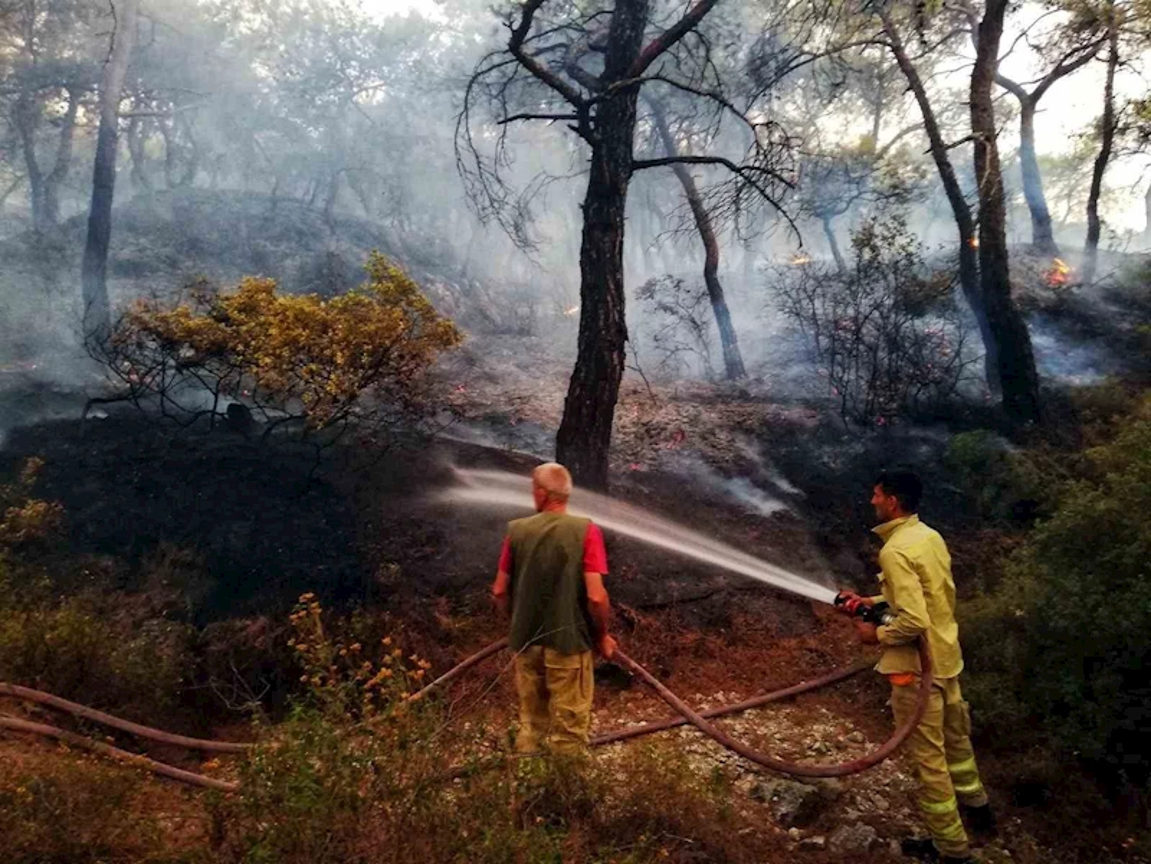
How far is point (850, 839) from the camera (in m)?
3.871
